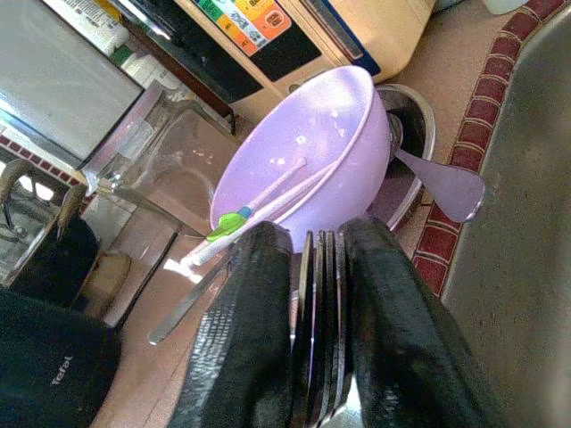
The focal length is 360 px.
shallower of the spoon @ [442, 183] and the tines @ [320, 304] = tines
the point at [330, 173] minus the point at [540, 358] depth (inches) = -1.3
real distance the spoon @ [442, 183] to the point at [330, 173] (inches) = 1.9
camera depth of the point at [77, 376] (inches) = 13.7
